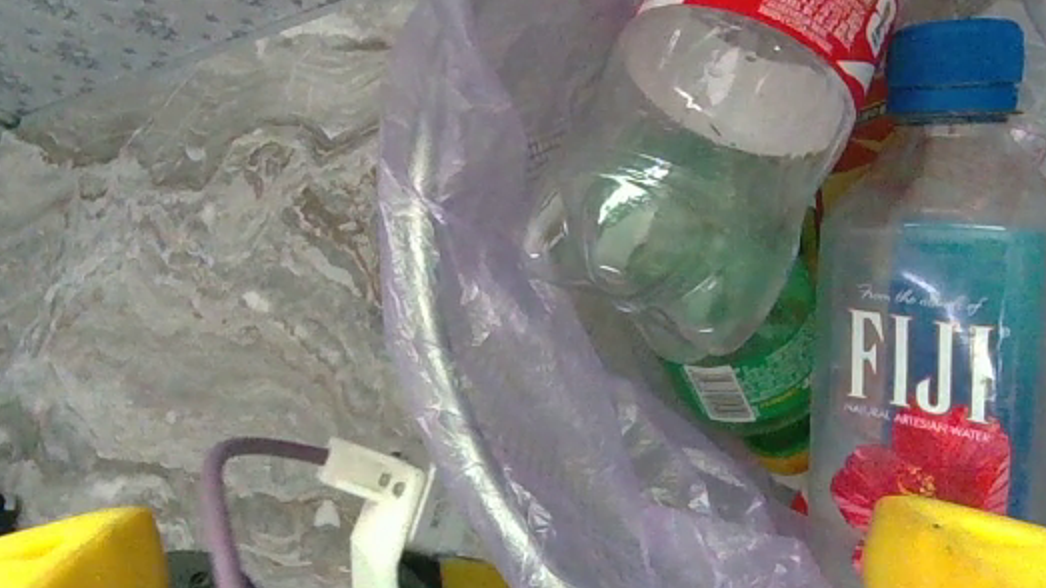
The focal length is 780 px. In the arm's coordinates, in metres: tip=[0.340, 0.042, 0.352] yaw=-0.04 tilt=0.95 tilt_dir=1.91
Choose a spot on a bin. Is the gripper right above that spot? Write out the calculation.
Bin: pixel (465, 365)
Where the gripper would land: (683, 556)
Gap right in the image ≈ -0.042 m
Gap up in the image ≈ 0.040 m
Image right, in the arm's axes = (cos(yaw), sin(yaw)) = (cos(-0.04), sin(-0.04)) = (0.999, -0.040)
Image up, in the arm's axes = (-sin(yaw), cos(yaw)) = (0.040, 0.999)
Move = gap right × image right + gap up × image up = -0.042 × (0.999, -0.040) + 0.040 × (0.040, 0.999) = (-0.040, 0.042) m
Goal = tip + move = (0.340, 0.042) + (-0.040, 0.042) = (0.300, 0.084) m
Distance to move = √((-0.040)² + 0.042²) = 0.058 m
Lined up (within 0.02 m)? 0.058 ≥ 0.02, so no
